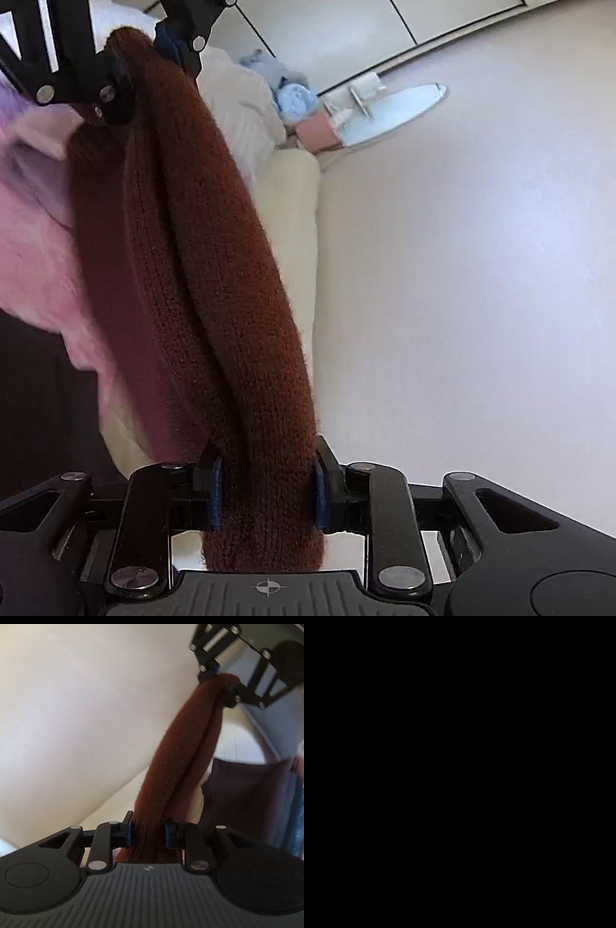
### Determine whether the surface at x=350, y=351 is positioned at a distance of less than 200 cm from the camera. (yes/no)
Yes

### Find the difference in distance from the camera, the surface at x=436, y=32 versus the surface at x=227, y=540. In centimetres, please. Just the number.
156.6

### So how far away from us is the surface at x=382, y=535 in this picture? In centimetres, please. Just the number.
7.0

